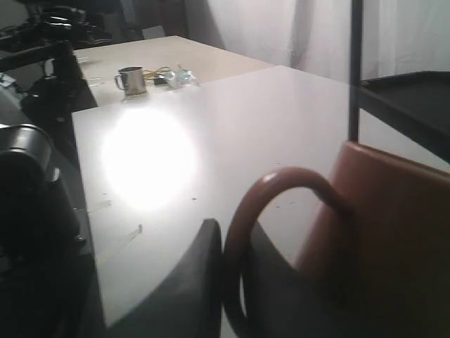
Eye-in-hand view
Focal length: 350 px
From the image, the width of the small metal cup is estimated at 0.10 m.
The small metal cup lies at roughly 1.22 m from the camera.
